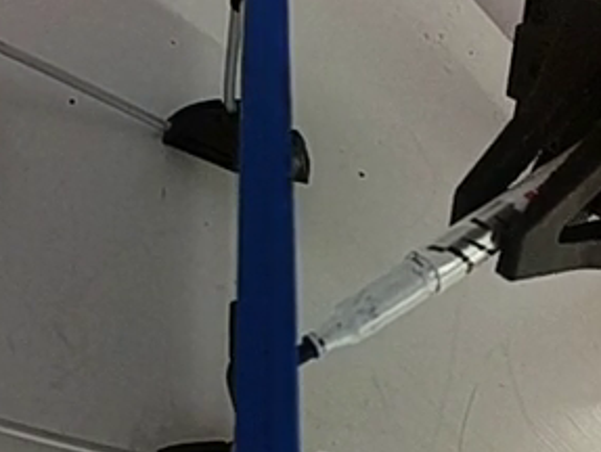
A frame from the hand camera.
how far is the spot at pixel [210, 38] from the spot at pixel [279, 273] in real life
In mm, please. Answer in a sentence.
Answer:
The segment joining the spot at pixel [279, 273] and the spot at pixel [210, 38] has a length of 338 mm.
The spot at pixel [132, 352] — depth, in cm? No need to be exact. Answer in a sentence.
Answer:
From the viewpoint of this photo, the spot at pixel [132, 352] is 27 cm away.
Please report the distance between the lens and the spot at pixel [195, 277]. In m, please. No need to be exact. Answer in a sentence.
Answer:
Looking through the camera, the spot at pixel [195, 277] is about 0.30 m away.
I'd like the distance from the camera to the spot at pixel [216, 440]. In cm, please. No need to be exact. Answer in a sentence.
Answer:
The camera sees the spot at pixel [216, 440] at a depth of 27 cm.
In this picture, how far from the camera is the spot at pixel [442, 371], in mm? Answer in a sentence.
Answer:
In this image, the depth of the spot at pixel [442, 371] is roughly 387 mm.
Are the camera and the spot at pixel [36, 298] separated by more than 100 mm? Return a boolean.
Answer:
true
